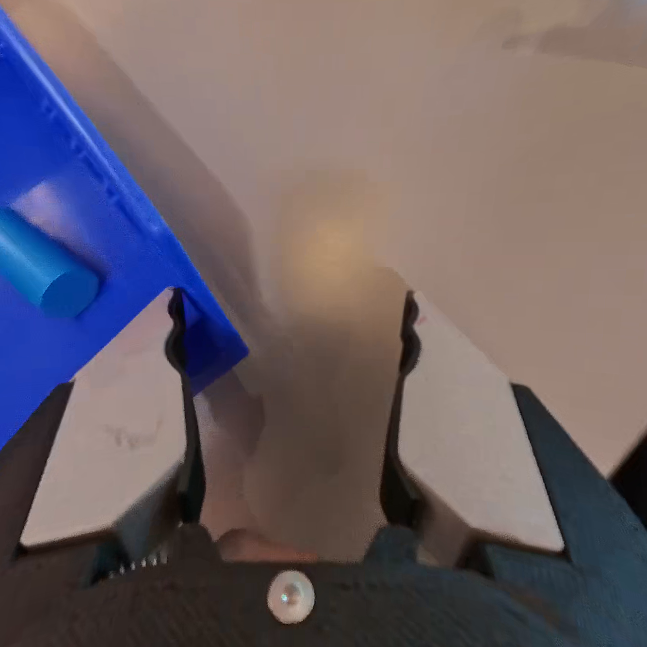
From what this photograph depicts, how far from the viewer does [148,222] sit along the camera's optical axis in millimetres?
118

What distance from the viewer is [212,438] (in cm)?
17.6

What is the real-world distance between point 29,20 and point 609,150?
372 mm

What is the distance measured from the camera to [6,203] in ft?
0.70

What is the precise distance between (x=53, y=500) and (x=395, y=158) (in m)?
0.21

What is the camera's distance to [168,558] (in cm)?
6.6

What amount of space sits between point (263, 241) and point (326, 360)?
0.233ft

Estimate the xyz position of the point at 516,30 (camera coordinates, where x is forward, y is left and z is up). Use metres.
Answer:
(0.228, -0.106, 0.164)

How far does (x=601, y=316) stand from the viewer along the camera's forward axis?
182 millimetres

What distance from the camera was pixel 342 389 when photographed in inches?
7.06

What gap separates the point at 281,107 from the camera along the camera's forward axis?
0.22 m

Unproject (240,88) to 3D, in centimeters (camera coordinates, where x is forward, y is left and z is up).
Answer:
(23.0, 5.1, 14.0)

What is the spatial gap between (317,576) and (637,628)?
0.04 m

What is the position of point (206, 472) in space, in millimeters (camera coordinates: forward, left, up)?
(172, 54, -67)

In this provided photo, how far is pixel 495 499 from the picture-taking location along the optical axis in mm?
68

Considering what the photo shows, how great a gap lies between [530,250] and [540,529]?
0.16m

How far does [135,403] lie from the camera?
0.263 ft
